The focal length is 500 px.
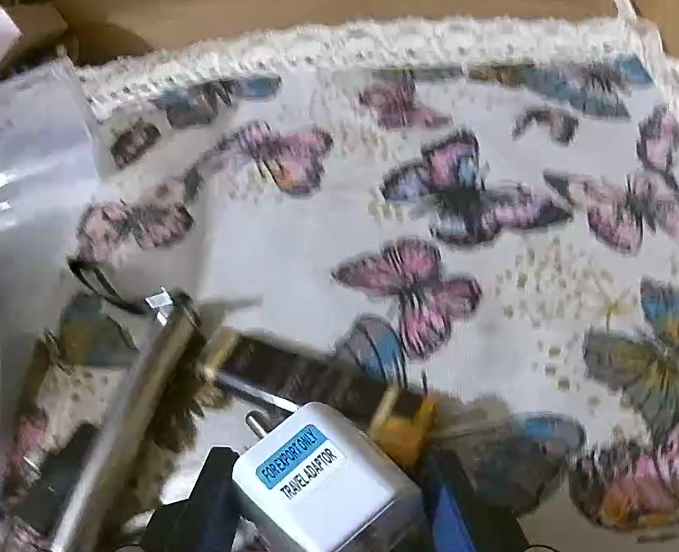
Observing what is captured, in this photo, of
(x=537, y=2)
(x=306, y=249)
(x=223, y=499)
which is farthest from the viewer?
(x=537, y=2)

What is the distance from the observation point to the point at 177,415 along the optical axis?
0.537 feet

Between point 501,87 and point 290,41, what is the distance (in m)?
0.139

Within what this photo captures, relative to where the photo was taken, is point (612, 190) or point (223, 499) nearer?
point (223, 499)

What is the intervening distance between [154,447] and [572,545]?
0.444 feet

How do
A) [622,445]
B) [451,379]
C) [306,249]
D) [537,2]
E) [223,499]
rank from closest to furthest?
[223,499]
[622,445]
[451,379]
[306,249]
[537,2]

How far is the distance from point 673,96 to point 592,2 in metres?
0.154

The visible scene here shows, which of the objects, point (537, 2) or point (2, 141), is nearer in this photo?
point (2, 141)

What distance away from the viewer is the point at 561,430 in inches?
5.45

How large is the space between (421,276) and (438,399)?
53 mm

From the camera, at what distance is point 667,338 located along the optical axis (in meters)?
0.155

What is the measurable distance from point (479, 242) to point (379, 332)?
5.9 cm

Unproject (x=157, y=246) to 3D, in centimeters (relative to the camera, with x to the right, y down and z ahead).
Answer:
(-8.3, -1.5, 22.2)

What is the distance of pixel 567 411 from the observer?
14.2cm

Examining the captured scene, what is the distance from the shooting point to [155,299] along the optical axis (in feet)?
0.605

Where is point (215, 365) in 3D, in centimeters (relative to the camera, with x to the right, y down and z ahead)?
(-4.2, 3.0, 16.4)

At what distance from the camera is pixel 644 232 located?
0.191 meters

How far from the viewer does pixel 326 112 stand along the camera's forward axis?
0.277m

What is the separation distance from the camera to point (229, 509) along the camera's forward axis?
0.097 meters

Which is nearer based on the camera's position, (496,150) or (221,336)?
(221,336)

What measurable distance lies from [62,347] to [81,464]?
0.061 metres

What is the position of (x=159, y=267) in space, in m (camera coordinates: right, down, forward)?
(-0.079, -0.005, 0.213)

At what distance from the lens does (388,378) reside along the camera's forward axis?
0.163m
